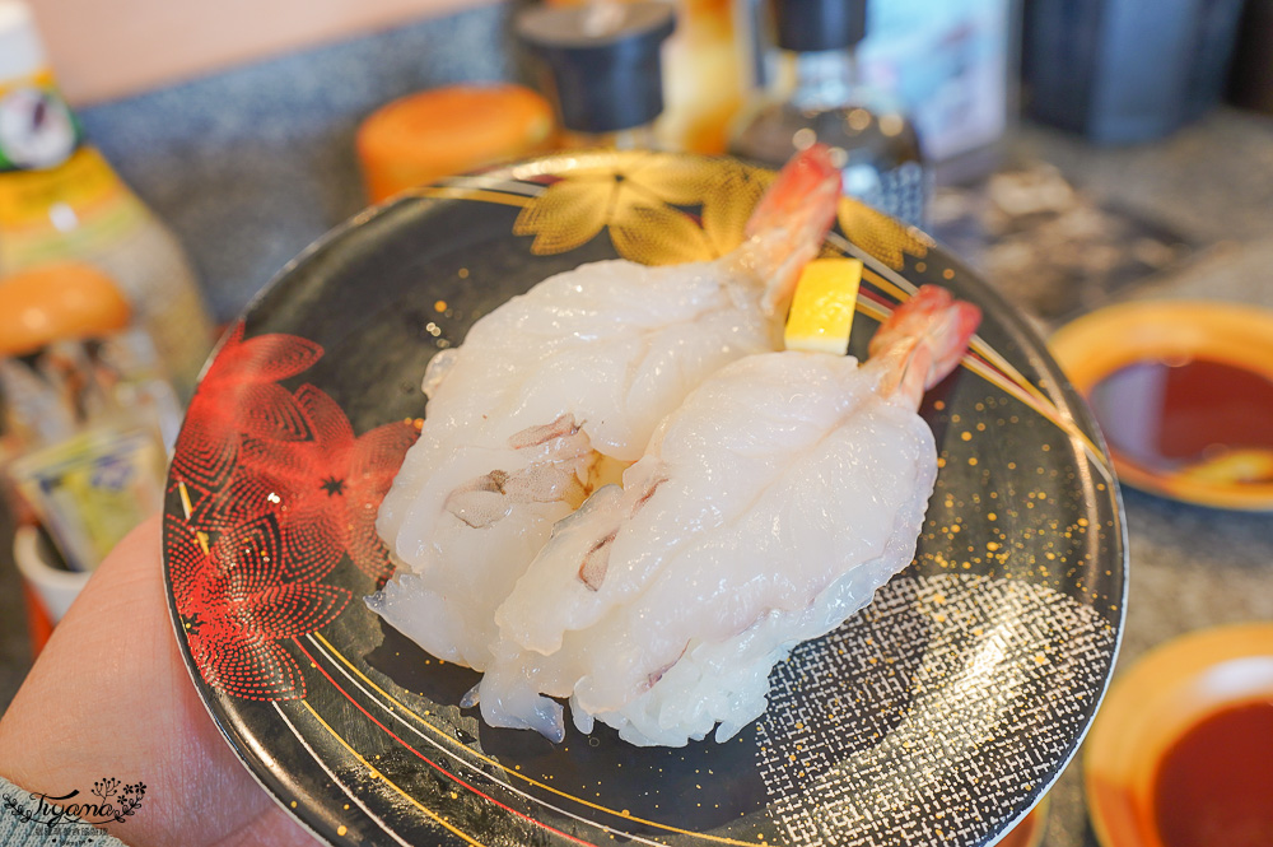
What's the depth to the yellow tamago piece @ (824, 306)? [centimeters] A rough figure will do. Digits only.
18
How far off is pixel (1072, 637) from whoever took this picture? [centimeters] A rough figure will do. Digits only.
15
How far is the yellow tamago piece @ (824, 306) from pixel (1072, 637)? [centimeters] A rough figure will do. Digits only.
6
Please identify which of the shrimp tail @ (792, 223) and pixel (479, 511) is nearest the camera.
pixel (479, 511)
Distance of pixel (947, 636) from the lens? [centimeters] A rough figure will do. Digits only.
16
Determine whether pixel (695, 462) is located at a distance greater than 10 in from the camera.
nope
